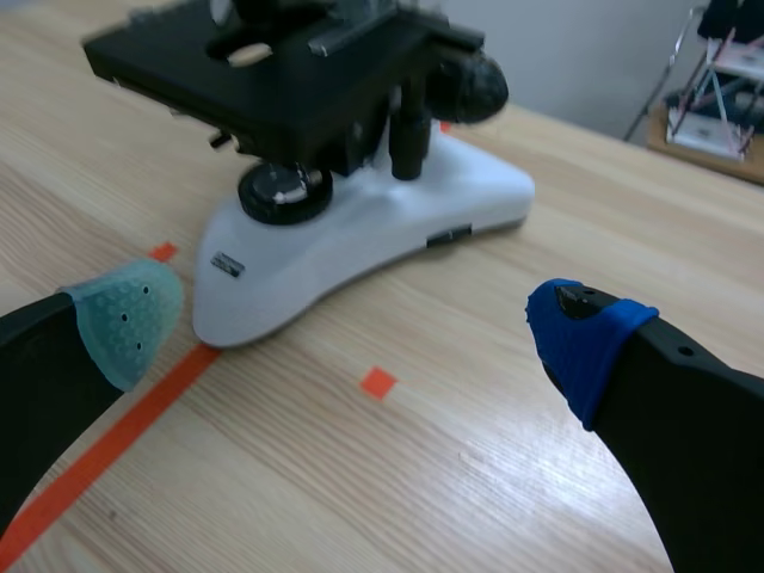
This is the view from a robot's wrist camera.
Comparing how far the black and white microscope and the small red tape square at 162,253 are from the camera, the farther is the small red tape square.
